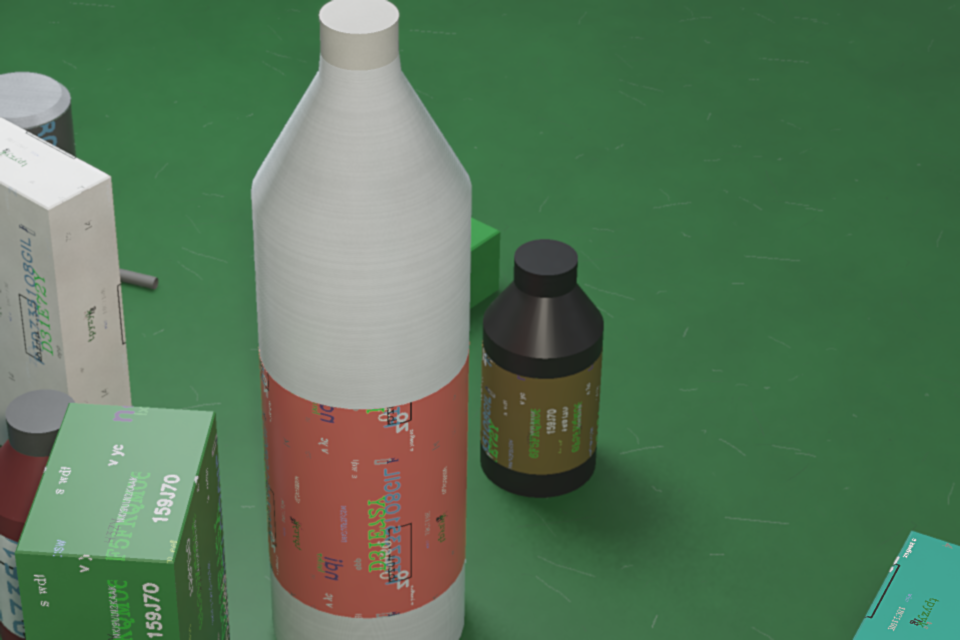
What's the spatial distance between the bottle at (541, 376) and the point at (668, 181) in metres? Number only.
0.310
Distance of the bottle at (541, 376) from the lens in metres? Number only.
1.092
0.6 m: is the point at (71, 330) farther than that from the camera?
Yep.
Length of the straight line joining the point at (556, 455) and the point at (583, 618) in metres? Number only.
0.090
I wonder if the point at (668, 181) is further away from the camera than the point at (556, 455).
Yep.
